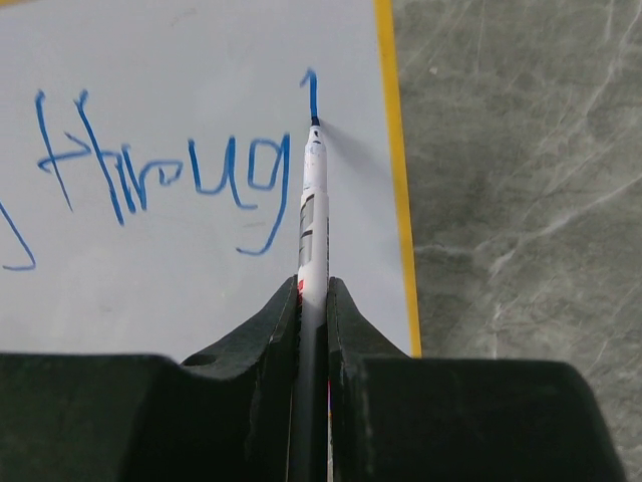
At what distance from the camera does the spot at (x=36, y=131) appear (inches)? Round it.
7
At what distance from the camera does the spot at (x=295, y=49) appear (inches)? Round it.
5
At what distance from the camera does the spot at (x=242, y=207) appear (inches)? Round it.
7
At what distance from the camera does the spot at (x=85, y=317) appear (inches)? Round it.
9
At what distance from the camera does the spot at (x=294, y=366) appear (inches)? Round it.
4
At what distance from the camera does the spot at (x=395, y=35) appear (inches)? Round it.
11
